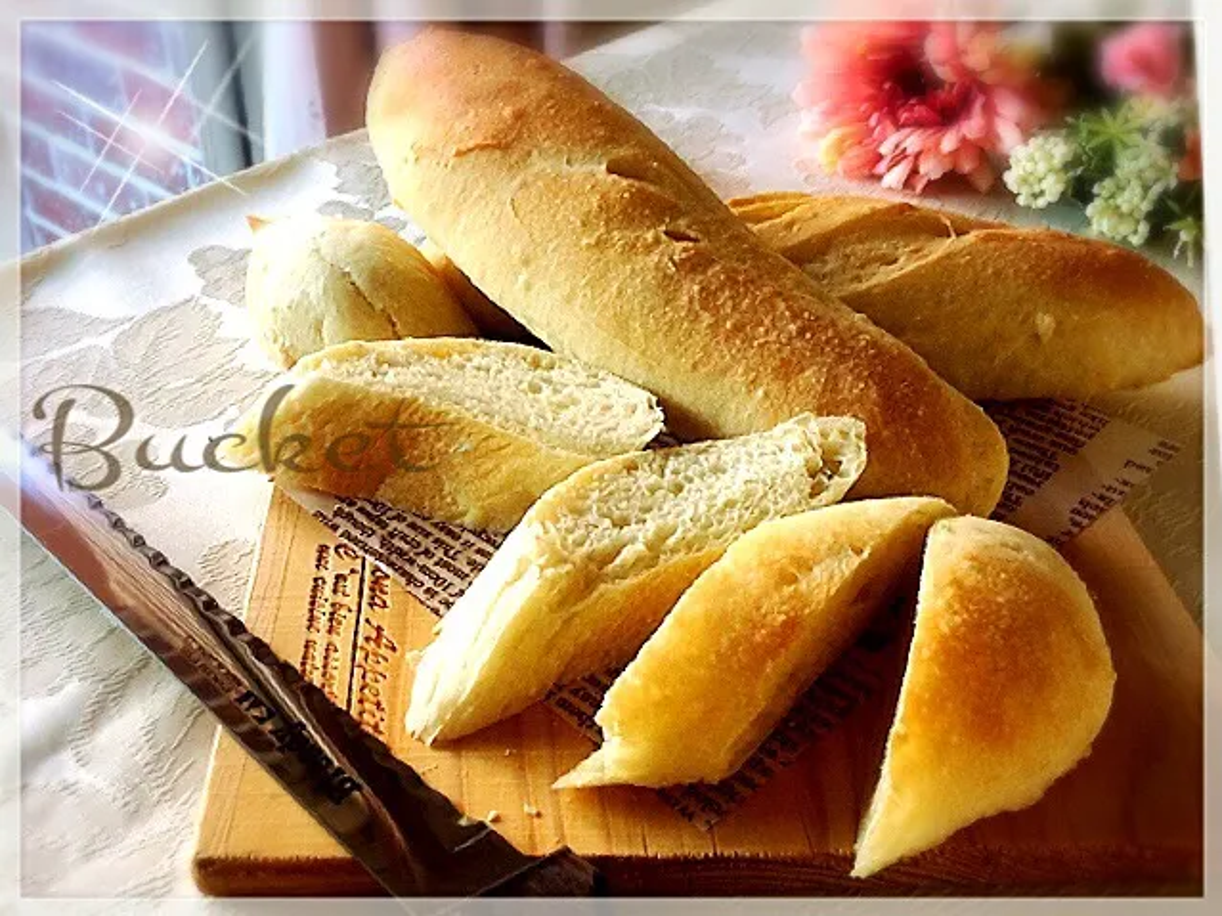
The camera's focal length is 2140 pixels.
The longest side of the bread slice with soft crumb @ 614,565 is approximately 13cm.
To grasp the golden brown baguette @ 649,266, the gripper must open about 6cm.
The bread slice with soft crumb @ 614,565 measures 4cm across.
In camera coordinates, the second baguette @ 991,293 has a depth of 64cm.
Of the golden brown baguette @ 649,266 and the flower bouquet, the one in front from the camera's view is the golden brown baguette.
